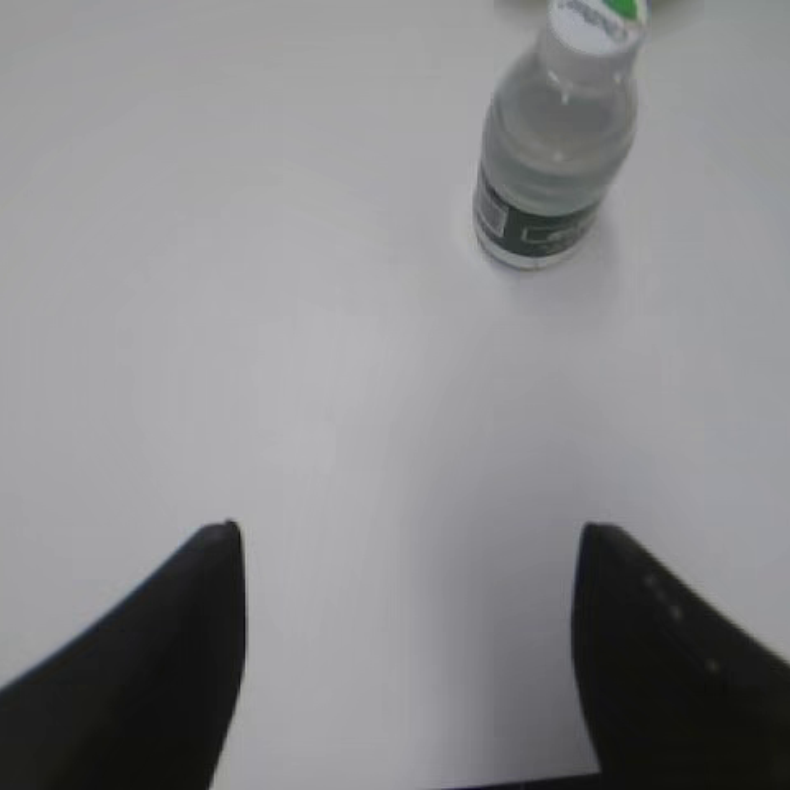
Does the ray from the fingers go within 1.9 inches of the bottle near (x=558, y=130)? -> No
How far into the scene is the bottle near (x=558, y=130), counting from the camera in inches? -> 11.6 inches
